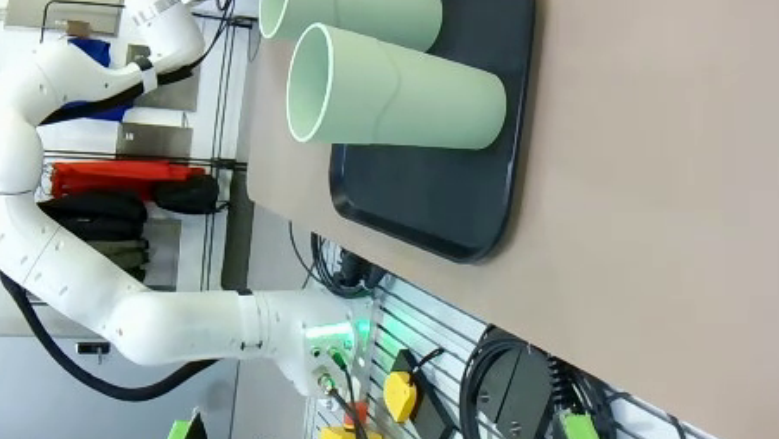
Ignore everything else; how wide is the mint cups seen at (x=389, y=85) in mm? Tell me briefly.
The span of the mint cups seen at (x=389, y=85) from edge to edge is 75 mm.
Measure longest side of the mint cups seen at (x=389, y=85). Measure in mm. Tell me briefly.
The maximum extent of the mint cups seen at (x=389, y=85) is roughly 175 mm.
